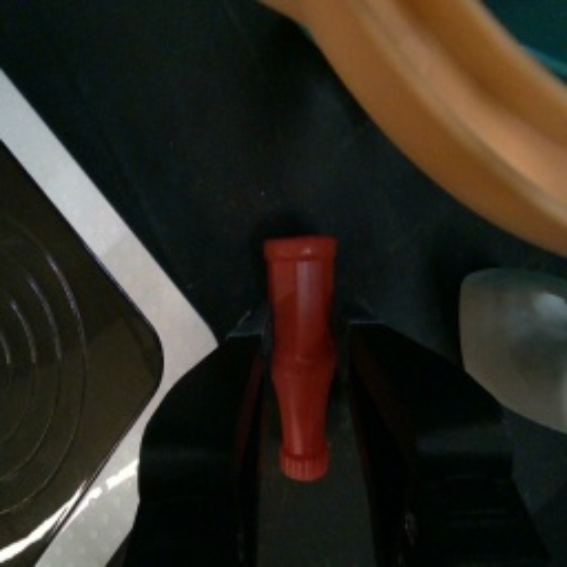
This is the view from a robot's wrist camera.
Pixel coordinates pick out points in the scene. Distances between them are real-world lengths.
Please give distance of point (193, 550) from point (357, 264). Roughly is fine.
roughly 99mm
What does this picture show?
A small red plastic bottle-shaped object sits between the black fingers of a gripper on a dark surface, with parts of other items around the edges.
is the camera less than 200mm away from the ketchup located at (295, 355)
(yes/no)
yes
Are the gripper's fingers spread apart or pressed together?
They are spread apart, with an object between them.
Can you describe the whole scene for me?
A dark surface is seen from above, with black gripper fingers reaching in from the bottom around a red bottle-shaped piece. On the left is a dark panel with curved rings and a silvery border, while a curved orange object crosses the upper right corner. A pale, translucent-looking item is partly visible at the right edge.
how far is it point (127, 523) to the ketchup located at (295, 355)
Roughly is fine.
roughly 76mm
